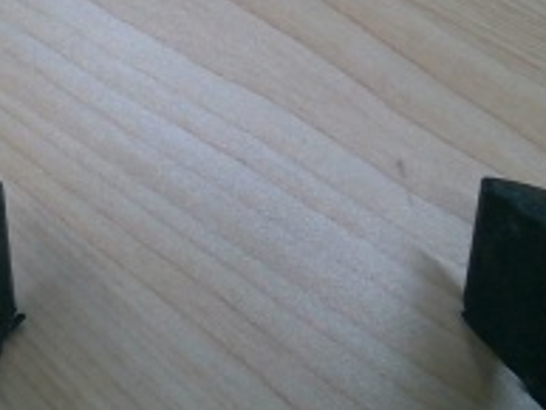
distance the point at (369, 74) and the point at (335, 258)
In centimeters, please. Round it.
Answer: roughly 4cm
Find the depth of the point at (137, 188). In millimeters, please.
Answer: The point at (137, 188) sits about 111mm away.
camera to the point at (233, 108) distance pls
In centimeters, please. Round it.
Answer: The depth is 12cm.
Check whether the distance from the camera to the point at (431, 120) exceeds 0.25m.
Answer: No.
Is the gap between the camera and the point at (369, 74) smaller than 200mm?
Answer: Yes.
